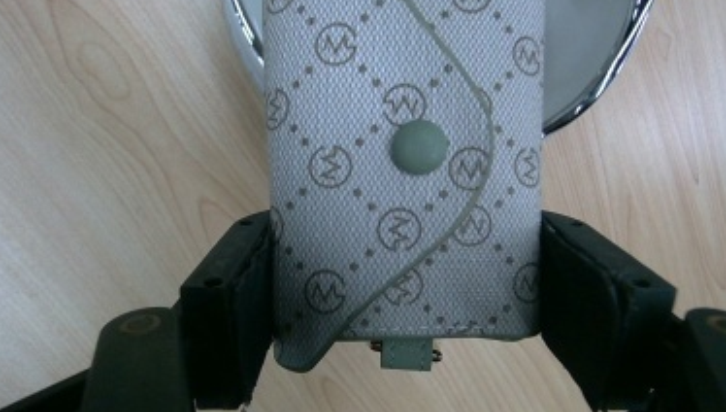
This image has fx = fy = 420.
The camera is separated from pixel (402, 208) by 0.079 meters.
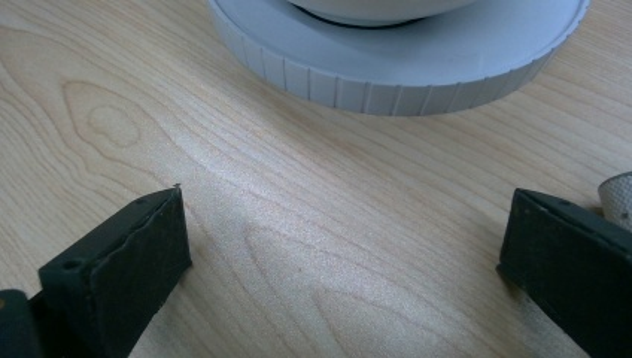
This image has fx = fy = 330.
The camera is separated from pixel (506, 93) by 0.121 meters.
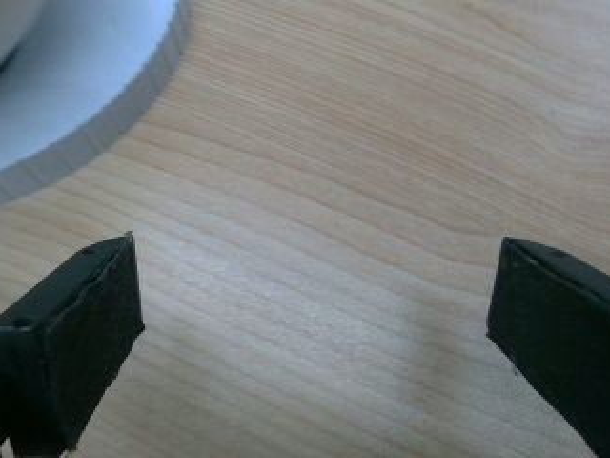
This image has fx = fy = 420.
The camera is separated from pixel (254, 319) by 0.119 meters.
